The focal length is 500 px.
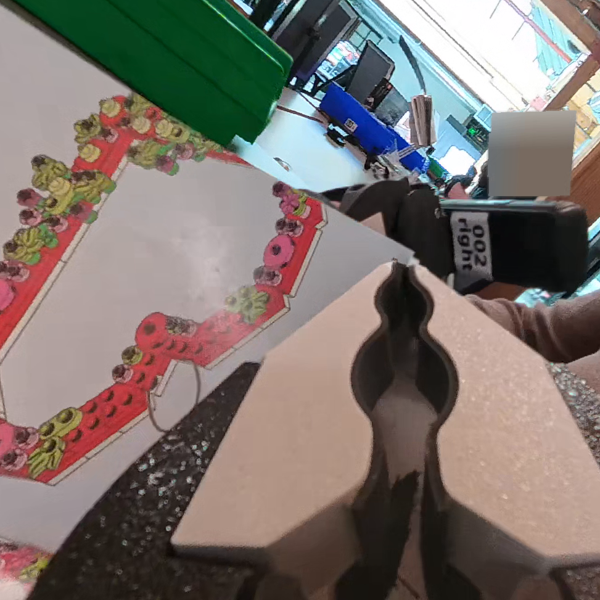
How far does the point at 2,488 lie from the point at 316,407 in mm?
98

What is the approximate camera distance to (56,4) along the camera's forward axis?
0.472m

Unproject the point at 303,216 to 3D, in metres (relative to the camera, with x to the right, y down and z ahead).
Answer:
(0.003, -0.027, 0.171)

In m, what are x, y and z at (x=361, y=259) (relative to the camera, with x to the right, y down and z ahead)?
(0.023, -0.013, 0.170)

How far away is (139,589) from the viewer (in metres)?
0.064

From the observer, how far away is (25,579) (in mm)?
134

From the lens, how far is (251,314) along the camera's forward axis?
16.4cm

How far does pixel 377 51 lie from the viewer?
2.743m

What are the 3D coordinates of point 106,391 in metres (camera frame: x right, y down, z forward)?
(-0.052, 0.027, 0.154)

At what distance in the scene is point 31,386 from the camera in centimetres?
15.1

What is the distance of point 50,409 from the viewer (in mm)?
150

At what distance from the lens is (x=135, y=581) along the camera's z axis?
65 millimetres

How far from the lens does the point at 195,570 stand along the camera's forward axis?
0.212 ft
